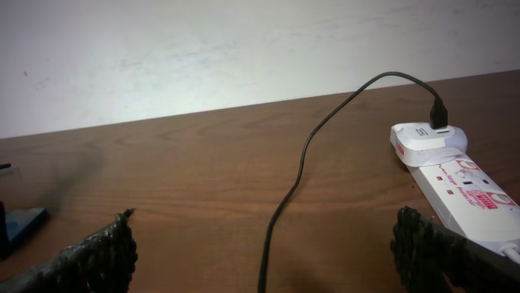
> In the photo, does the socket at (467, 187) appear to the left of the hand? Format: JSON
{"value": false}
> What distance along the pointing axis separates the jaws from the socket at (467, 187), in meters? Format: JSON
{"value_m": 0.158}
